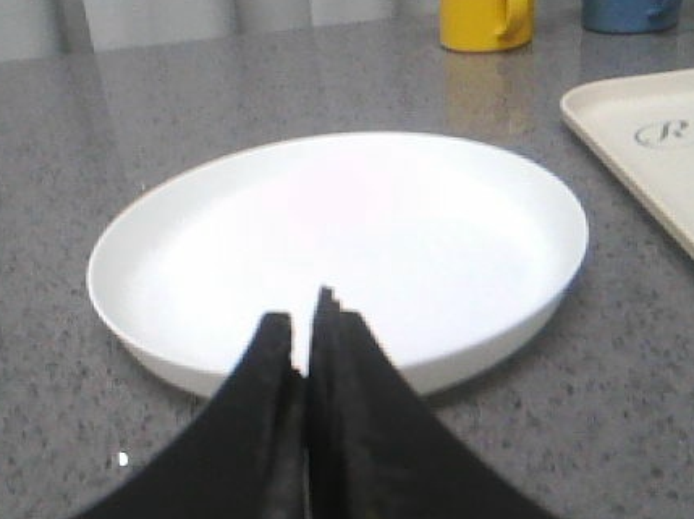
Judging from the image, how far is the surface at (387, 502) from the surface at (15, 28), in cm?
About 71.4 cm, straight-line.
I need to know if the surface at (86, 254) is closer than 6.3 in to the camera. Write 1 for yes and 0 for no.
0
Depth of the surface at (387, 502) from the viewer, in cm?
Its depth is about 7.1 cm.
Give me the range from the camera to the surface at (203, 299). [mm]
Approximately 301 mm.
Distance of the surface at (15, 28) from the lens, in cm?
Looks like 68.0 cm.
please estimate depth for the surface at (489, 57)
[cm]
The camera is 56.0 cm from the surface at (489, 57).
